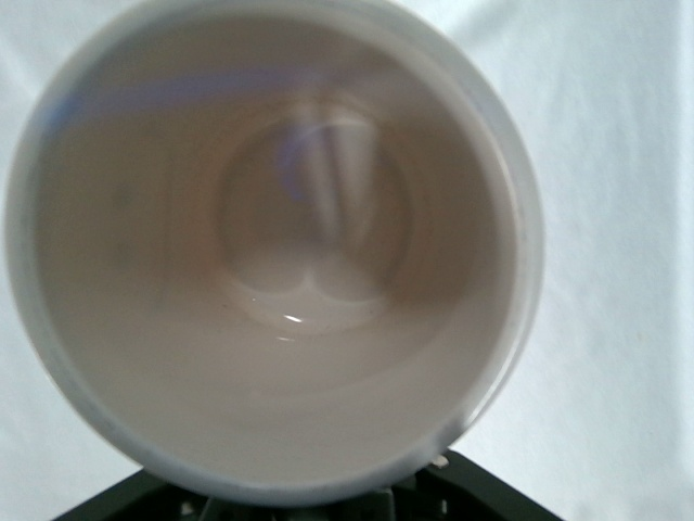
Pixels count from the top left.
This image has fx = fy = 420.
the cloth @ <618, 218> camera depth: 27 cm.
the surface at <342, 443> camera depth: 9 cm.
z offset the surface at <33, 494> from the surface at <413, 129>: 14 cm.
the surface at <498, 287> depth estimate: 17 cm.
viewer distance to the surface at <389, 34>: 12 cm.
